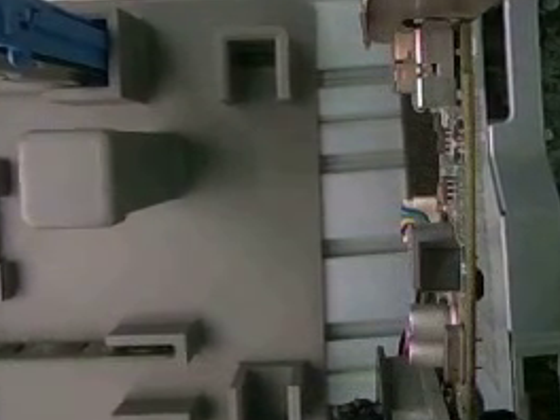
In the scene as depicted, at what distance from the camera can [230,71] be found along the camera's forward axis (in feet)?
1.154

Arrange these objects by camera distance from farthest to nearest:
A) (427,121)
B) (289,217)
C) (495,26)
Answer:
1. (289,217)
2. (427,121)
3. (495,26)

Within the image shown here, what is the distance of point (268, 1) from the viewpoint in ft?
1.253

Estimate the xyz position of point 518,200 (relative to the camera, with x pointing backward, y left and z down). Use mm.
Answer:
(-220, -64, -3)

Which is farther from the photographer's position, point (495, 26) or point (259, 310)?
point (259, 310)

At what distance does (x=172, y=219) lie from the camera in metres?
0.394

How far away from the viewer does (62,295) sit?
40.2cm

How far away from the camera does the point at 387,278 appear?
392mm

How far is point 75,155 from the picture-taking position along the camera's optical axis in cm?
25.1

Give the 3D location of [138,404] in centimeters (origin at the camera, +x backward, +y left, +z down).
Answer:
(-39.4, 6.4, 8.9)

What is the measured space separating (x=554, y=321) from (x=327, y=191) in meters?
0.183

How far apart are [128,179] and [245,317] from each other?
14.2 cm

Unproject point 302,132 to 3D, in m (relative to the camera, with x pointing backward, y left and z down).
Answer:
(-0.385, -0.011, -0.036)

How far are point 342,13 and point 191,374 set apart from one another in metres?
0.182

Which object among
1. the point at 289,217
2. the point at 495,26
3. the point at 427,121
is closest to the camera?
the point at 495,26

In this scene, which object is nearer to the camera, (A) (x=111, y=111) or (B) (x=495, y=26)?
(B) (x=495, y=26)

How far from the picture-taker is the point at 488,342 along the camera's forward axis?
0.259 m

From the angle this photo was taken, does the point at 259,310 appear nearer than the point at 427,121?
No

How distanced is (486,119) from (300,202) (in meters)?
0.164

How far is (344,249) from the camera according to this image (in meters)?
0.393

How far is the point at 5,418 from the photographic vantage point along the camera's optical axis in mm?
409

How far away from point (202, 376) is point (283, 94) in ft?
0.465

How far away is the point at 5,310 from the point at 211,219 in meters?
0.105
